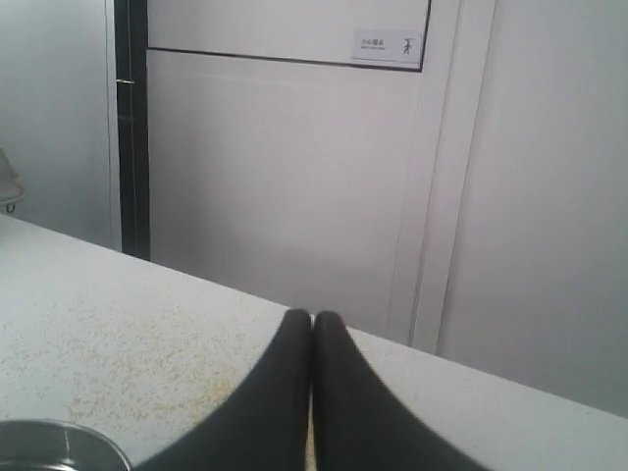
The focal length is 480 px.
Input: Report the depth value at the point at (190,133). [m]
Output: 1.38 metres
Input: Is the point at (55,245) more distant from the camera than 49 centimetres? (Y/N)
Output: Y
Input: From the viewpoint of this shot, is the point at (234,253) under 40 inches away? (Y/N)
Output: N
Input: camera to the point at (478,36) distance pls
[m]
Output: 0.96 metres
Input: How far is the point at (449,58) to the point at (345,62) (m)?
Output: 0.24 metres
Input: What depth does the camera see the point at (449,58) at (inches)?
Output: 39 inches
